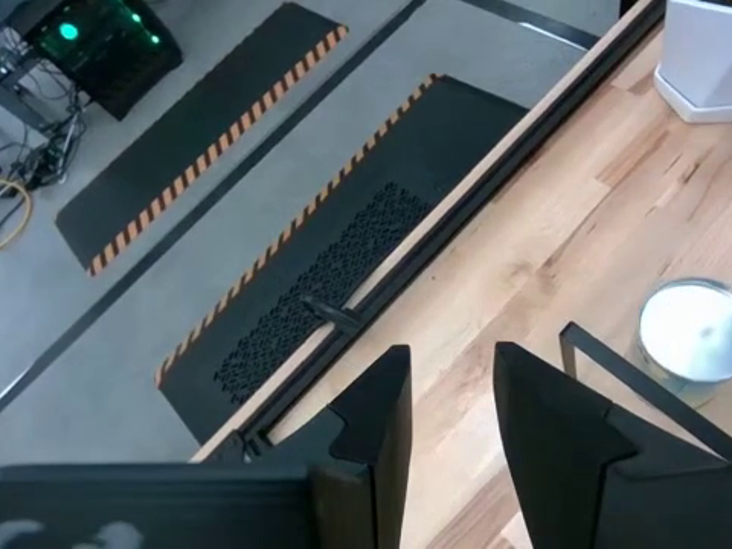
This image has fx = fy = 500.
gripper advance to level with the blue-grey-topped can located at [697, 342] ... 17.3 centimeters
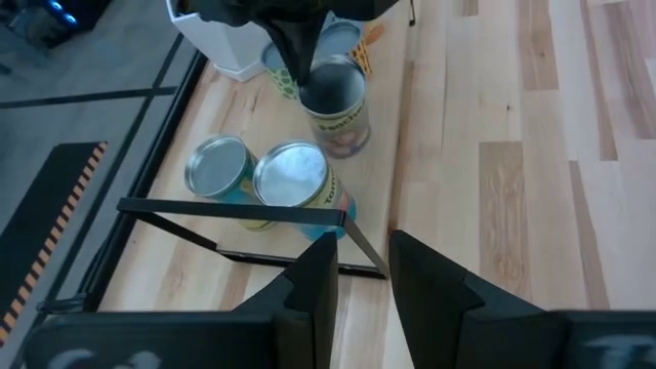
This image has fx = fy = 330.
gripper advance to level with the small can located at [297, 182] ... 17.1 centimeters
